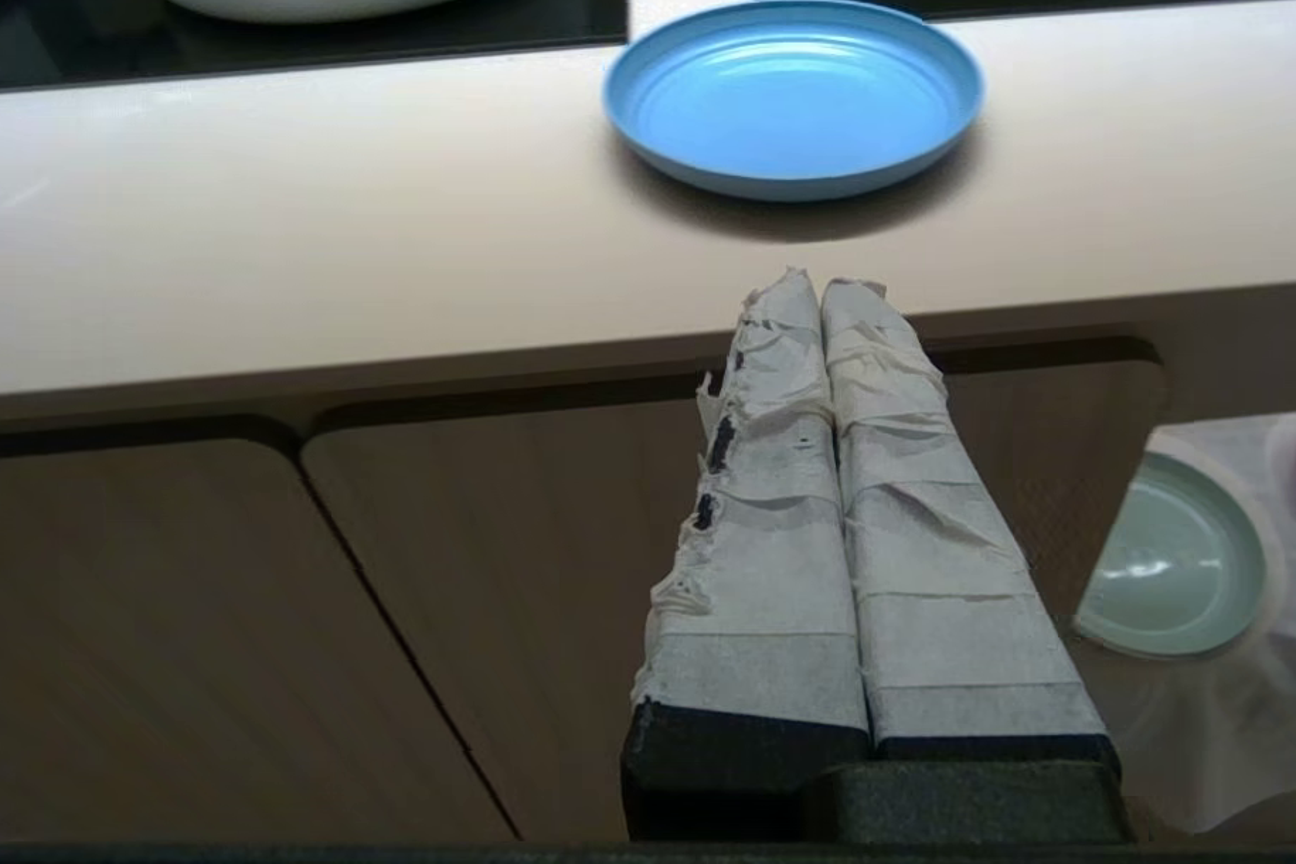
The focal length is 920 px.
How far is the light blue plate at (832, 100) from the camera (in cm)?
47.1
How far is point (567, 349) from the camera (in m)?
0.383
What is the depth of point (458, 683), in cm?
56.8
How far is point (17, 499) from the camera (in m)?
0.418
